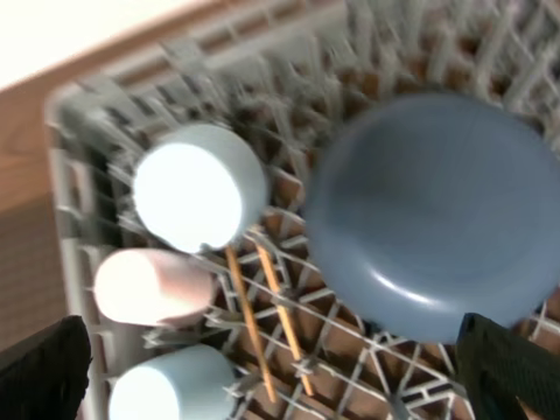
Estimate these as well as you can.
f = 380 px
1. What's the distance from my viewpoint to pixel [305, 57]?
15.6 inches.
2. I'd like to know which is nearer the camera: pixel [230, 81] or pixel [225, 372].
Pixel [225, 372].
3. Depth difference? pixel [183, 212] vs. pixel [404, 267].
2.1 inches.
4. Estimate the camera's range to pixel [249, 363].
13.8 inches.
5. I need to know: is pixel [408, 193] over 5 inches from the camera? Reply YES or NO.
YES.
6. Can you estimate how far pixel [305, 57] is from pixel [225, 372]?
12.5 inches.
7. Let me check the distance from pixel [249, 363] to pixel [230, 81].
11.1 inches.
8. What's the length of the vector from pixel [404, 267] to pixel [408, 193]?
2.0 inches.
